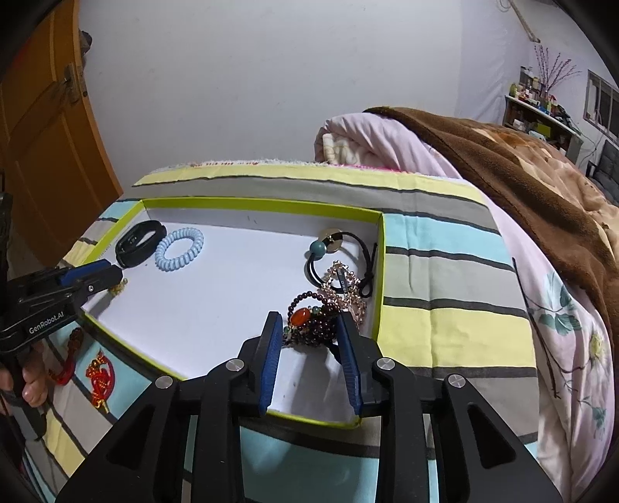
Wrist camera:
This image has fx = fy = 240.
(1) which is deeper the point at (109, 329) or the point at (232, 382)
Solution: the point at (109, 329)
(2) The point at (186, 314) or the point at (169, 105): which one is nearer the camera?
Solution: the point at (186, 314)
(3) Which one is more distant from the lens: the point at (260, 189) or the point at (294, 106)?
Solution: the point at (294, 106)
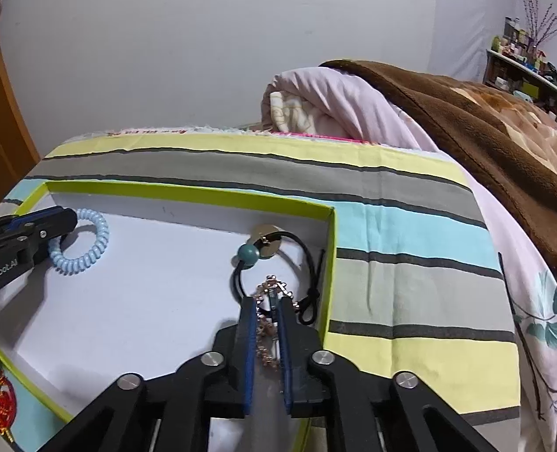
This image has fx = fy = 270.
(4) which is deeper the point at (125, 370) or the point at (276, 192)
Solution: the point at (276, 192)
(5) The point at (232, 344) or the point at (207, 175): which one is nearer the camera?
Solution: the point at (232, 344)
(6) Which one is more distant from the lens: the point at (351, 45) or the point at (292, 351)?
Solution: the point at (351, 45)
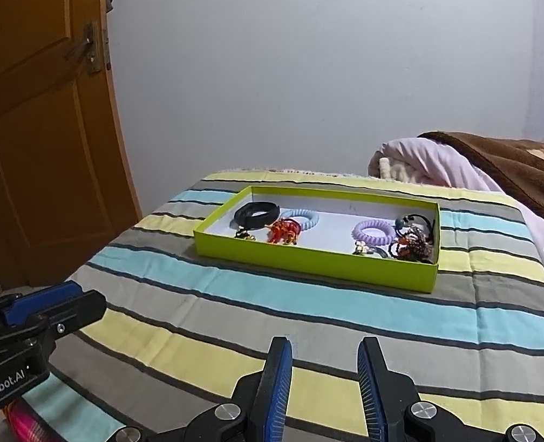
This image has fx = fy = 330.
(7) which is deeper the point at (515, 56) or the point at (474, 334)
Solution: the point at (515, 56)
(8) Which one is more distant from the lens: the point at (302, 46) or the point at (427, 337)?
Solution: the point at (302, 46)
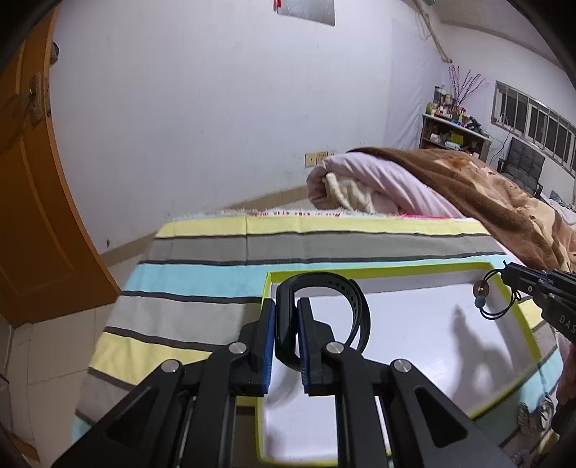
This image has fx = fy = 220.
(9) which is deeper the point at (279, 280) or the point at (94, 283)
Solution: the point at (94, 283)
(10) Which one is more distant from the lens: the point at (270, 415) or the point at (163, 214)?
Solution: the point at (163, 214)
